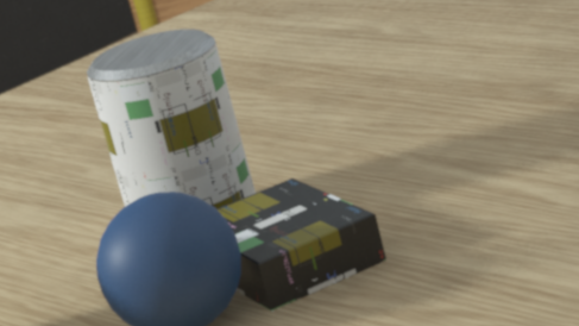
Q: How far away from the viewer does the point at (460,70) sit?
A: 123.4 cm
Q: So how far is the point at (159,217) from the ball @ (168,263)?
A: 2.4 cm
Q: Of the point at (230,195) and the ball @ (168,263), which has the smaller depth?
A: The ball @ (168,263)
